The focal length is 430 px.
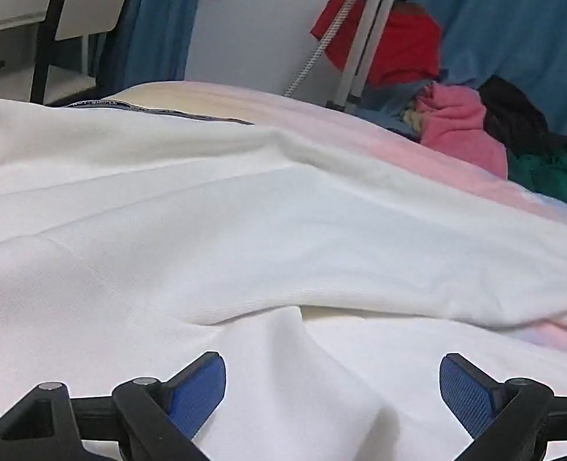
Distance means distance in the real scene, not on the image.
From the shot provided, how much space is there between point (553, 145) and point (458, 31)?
619mm

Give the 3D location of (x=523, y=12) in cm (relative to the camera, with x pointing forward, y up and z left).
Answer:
(145.9, 93.0, -96.5)

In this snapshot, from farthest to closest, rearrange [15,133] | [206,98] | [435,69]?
[435,69]
[206,98]
[15,133]

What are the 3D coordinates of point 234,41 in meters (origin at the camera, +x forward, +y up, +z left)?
(1.869, 0.862, 0.239)

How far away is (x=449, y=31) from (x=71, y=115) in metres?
1.649

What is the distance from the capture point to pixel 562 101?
1.615m

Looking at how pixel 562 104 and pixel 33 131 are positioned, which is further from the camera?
pixel 562 104

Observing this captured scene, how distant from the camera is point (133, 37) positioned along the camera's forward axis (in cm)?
179.9

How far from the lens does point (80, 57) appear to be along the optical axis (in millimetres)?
1773

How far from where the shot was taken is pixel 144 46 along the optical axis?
183.0 centimetres

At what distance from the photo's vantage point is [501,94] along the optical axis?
60.69 inches

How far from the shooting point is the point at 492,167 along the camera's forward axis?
129.3 centimetres

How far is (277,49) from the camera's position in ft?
6.067

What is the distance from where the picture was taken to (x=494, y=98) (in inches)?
60.78

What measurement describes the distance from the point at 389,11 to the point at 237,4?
0.805 metres

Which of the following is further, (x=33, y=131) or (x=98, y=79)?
(x=98, y=79)

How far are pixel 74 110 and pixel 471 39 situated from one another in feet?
5.609

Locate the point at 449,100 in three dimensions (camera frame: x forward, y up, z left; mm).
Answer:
(1483, 488, -599)

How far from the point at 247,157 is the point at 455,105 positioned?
128.3cm

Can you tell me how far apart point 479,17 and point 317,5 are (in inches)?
27.12

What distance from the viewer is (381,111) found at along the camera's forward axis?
160.4 cm

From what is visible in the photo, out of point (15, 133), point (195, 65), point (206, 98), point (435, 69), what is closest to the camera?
point (15, 133)

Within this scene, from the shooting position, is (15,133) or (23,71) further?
(23,71)
